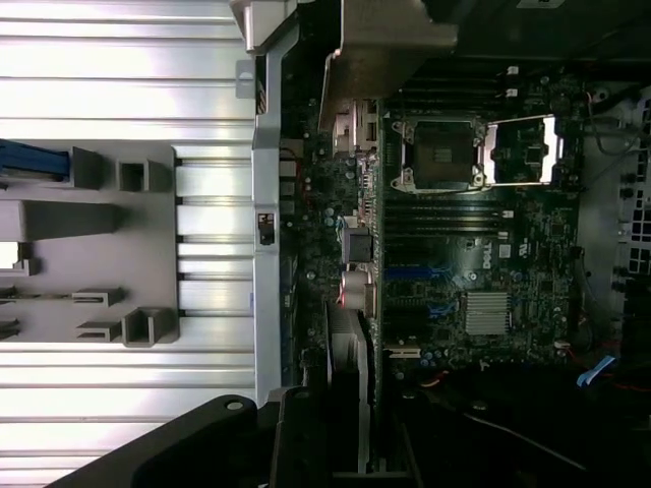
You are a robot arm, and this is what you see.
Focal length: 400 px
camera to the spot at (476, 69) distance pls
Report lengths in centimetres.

38.7

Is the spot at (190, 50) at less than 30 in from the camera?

yes

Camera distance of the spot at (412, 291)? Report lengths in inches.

16.2

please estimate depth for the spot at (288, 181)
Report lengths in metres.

0.380

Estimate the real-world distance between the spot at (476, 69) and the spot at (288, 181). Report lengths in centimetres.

21.3

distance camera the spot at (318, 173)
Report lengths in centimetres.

39.6

